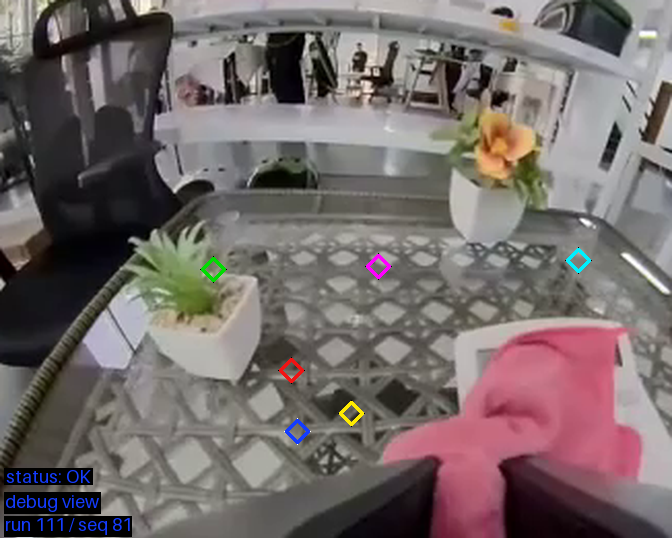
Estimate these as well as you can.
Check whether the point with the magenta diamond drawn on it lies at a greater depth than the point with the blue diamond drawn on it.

yes

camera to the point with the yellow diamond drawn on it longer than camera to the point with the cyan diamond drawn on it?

no

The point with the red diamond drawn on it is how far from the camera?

In camera coordinates, the point with the red diamond drawn on it has a depth of 0.214 m.

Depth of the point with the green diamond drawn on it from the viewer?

The depth of the point with the green diamond drawn on it is 0.187 m.

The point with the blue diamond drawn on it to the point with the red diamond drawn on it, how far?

Straight-line distance, the point with the blue diamond drawn on it to the point with the red diamond drawn on it: 0.048 m.

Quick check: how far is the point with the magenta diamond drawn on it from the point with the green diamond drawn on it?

The Euclidean distance from the point with the magenta diamond drawn on it to the point with the green diamond drawn on it measures 0.168 m.

